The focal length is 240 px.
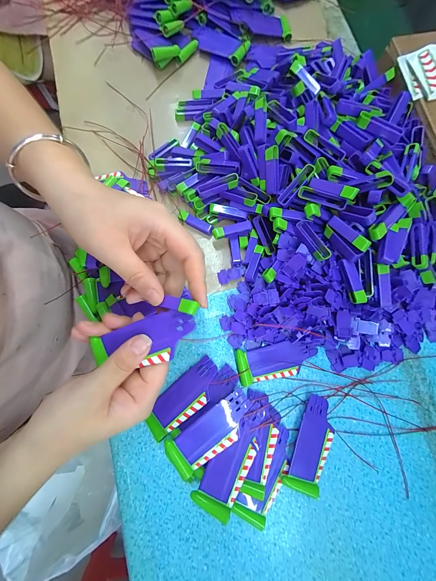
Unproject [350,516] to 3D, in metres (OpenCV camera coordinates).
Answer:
(0.131, 0.224, 0.238)

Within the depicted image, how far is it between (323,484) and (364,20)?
713mm

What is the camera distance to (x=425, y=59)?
10.54 inches

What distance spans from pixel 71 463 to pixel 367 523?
578 mm

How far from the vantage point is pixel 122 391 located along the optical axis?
0.594 feet

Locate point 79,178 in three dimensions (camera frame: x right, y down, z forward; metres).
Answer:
(-0.104, -0.084, 0.181)

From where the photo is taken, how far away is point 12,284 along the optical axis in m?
0.252

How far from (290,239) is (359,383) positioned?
0.568ft

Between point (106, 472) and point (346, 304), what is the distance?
70.5 cm

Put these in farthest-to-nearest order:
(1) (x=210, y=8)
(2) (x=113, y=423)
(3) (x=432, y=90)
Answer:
(1) (x=210, y=8) → (3) (x=432, y=90) → (2) (x=113, y=423)

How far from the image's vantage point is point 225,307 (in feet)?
0.919

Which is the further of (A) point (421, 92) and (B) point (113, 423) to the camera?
(A) point (421, 92)

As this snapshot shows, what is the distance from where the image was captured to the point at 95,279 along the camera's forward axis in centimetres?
26.2

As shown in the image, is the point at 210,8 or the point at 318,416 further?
the point at 210,8

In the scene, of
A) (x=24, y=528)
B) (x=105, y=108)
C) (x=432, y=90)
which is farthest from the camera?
(x=24, y=528)

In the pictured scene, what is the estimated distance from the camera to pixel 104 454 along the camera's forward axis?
633 millimetres

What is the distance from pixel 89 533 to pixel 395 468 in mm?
632

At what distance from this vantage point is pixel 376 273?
23.4 cm

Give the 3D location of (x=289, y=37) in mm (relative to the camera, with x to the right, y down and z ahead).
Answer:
(104, -367, 350)

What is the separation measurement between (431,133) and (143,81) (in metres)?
0.367

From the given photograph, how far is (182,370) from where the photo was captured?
26.6 cm

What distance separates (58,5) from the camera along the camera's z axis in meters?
0.346
